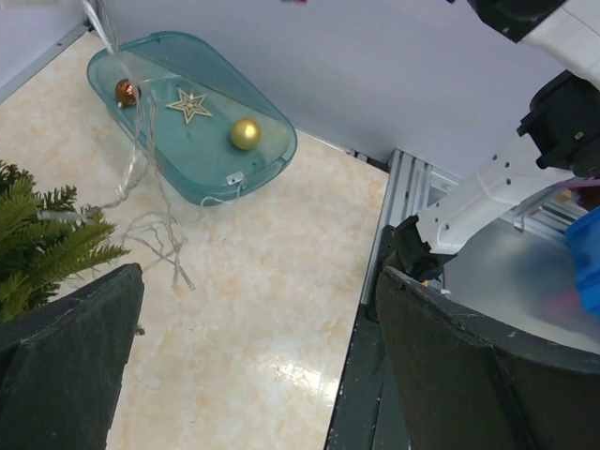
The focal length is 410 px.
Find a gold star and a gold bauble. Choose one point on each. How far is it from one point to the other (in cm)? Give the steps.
Gold star: pixel (188, 105), depth ≈ 80.5 cm
Gold bauble: pixel (247, 131), depth ≈ 74.5 cm
Offset in the image plane ≈ 13.5 cm
Depth offset = 80.5 − 74.5 = 6.0 cm
Straight-line distance = √(offset in the image plane² + depth offset²) = √(13.5² + 6.0²) = 14.8 cm
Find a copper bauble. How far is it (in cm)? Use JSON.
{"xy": [123, 88], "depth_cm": 73.9}
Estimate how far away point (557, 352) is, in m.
0.074
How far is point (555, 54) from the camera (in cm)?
30.0
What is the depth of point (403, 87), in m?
0.779
